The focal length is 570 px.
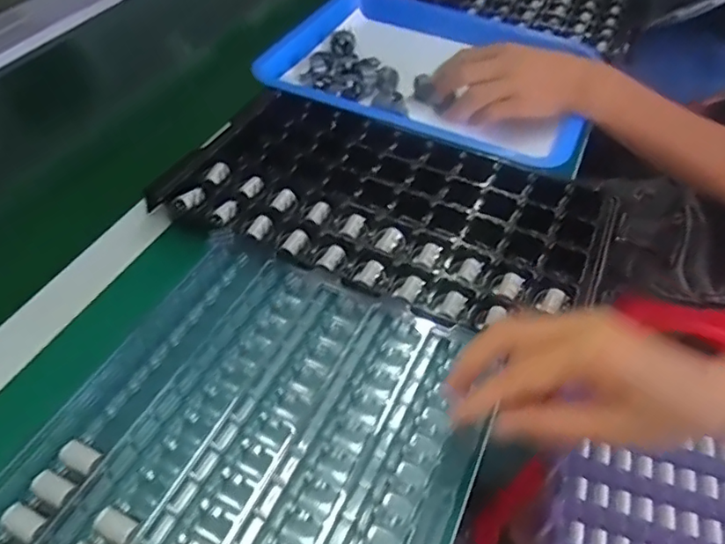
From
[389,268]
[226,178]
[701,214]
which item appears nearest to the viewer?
[389,268]

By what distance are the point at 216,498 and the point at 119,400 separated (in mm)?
90

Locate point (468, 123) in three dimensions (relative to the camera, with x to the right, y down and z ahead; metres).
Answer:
(0.112, -0.157, 0.602)

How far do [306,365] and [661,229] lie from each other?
0.541m

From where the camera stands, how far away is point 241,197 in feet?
1.543

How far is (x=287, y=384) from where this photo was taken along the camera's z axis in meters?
0.369

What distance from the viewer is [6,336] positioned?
382mm

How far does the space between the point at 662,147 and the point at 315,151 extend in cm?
35.7

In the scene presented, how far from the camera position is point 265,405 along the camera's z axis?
0.357 meters

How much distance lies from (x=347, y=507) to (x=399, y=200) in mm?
251

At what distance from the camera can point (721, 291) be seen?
2.362 feet

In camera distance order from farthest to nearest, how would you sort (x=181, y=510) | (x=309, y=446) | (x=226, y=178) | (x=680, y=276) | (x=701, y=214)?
(x=680, y=276) > (x=701, y=214) > (x=226, y=178) > (x=309, y=446) > (x=181, y=510)

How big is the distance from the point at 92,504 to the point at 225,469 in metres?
0.071

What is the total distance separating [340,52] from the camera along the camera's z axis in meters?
0.642

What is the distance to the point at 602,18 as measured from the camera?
28.73 inches

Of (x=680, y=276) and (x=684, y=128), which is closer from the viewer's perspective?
(x=684, y=128)

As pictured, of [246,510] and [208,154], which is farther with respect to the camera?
[208,154]

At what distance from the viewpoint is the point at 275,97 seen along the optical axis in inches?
22.28

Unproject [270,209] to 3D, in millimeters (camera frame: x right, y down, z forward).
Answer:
(-75, -51, 467)

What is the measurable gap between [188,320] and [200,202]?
0.117 metres

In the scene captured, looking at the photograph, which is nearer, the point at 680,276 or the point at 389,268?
the point at 389,268

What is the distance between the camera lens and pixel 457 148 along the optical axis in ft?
1.700

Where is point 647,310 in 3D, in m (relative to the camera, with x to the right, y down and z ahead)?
(0.440, 0.059, 0.882)
